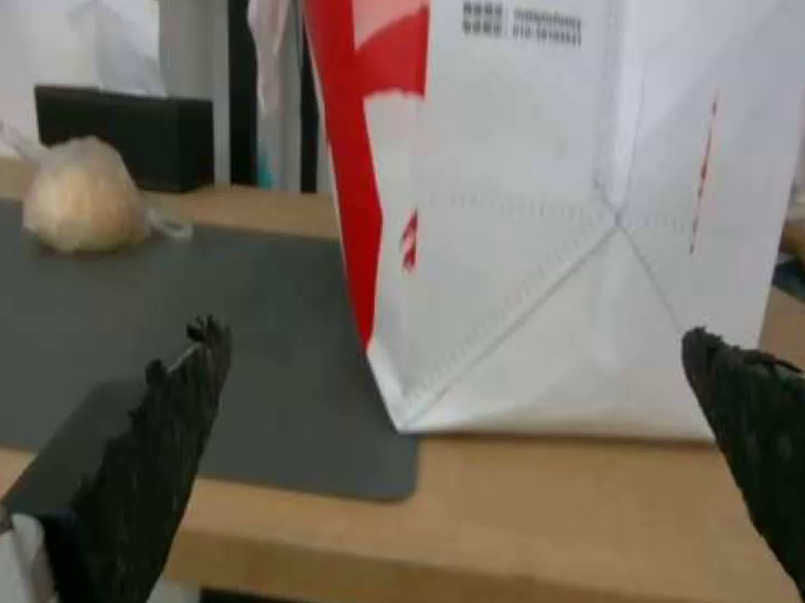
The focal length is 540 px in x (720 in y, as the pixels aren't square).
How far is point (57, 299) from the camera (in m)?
0.394
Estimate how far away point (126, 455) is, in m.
0.085
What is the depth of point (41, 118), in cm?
73.7
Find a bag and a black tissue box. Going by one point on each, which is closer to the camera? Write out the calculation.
Bag: at (565, 121), depth ≈ 24.1 cm
Black tissue box: at (161, 135), depth ≈ 72.8 cm
Depths: 24.1 < 72.8
Closer to the camera: bag
